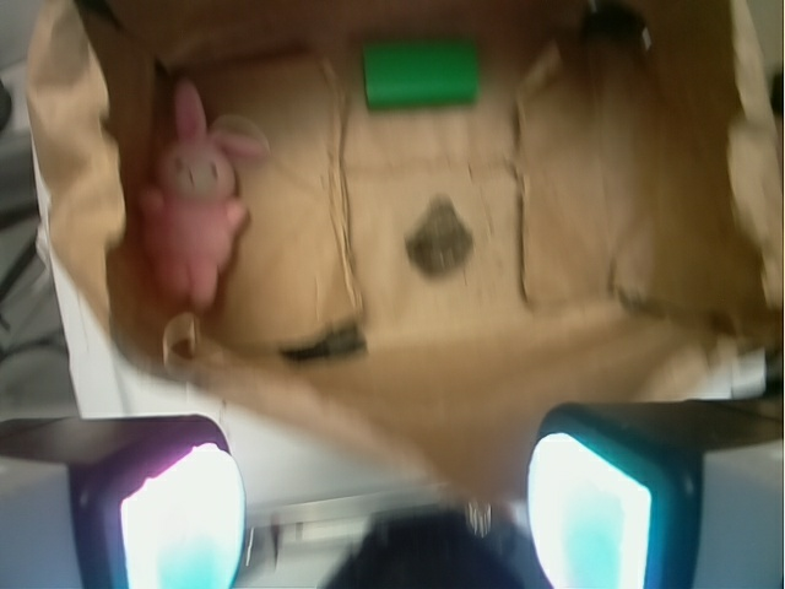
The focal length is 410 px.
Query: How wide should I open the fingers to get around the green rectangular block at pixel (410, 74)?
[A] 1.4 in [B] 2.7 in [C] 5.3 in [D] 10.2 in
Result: A
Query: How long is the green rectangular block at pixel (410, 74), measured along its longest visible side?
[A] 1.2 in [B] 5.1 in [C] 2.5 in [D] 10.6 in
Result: C
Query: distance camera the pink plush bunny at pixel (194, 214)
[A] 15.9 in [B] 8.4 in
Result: B
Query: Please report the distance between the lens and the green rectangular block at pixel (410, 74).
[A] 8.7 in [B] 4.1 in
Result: A
